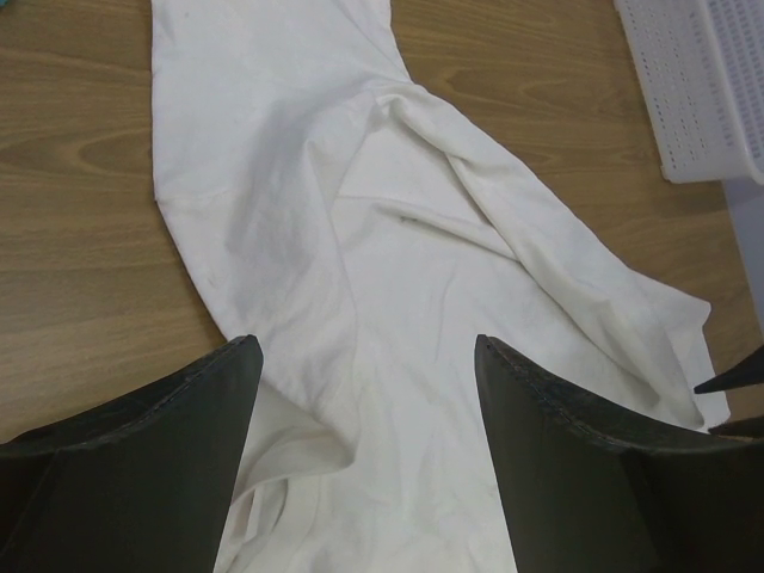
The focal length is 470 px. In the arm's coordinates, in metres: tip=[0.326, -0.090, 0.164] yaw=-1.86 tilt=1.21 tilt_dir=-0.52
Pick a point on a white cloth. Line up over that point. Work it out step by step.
White cloth: pixel (353, 227)
Going straight down, the gripper lands at: (241, 376)
Gap right in the picture ≈ 0.069 m
Gap up in the picture ≈ 0.106 m
Picture right, in the arm's axes = (cos(yaw), sin(yaw)) = (cos(-1.86), sin(-1.86)) = (-0.285, -0.958)
Picture up, in the arm's axes = (-sin(yaw), cos(yaw)) = (0.958, -0.285)
Move = gap right · picture right + gap up · picture up = 0.069 · (-0.285, -0.958) + 0.106 · (0.958, -0.285) = (0.082, -0.096) m
Goal = tip + move = (0.326, -0.090) + (0.082, -0.096) = (0.408, -0.186) m
Distance to move = √(0.082² + (-0.096)²) = 0.126 m
Already lined up (within 0.02 m)? 0.126 ≥ 0.02, so no
